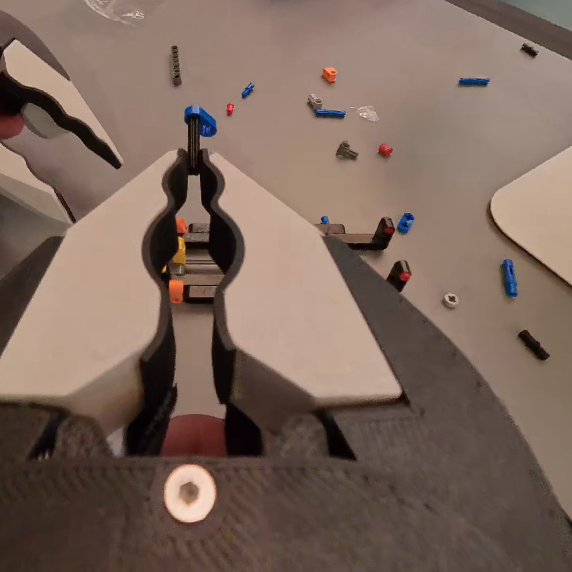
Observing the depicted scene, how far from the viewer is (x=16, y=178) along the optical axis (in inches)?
8.32

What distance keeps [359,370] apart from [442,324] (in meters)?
0.218

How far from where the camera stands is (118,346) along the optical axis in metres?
0.070

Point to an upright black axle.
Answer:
(192, 140)

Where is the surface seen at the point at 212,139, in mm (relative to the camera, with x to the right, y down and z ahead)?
(-60, -121, 331)

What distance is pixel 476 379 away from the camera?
7.8 centimetres

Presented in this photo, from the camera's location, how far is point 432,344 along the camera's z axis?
8.2 cm

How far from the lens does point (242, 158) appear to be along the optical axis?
0.324m

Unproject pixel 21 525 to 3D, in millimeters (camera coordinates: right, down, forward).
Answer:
(-29, 25, 48)

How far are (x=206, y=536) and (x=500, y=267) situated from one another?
29.0 cm

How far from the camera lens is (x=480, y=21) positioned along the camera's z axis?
454 millimetres

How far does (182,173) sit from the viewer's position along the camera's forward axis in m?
0.113

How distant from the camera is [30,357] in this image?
65mm
